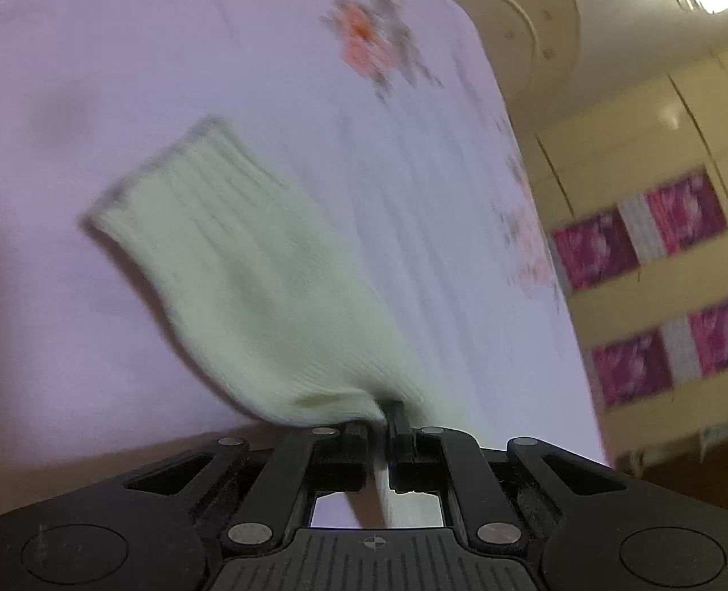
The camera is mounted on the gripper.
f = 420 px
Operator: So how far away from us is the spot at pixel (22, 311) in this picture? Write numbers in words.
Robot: six centimetres
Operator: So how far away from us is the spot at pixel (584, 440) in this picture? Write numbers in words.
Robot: thirty-seven centimetres
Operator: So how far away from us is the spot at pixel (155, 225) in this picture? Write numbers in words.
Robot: nine centimetres
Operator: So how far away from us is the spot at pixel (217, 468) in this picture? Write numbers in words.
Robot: eight centimetres
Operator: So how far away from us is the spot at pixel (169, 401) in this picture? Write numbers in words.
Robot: nine centimetres
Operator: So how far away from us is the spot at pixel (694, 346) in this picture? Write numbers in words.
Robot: one hundred ninety-two centimetres
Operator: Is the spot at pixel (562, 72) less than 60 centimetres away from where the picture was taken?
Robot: nope
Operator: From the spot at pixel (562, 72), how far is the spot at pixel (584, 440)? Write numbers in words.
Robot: one hundred seventy-seven centimetres
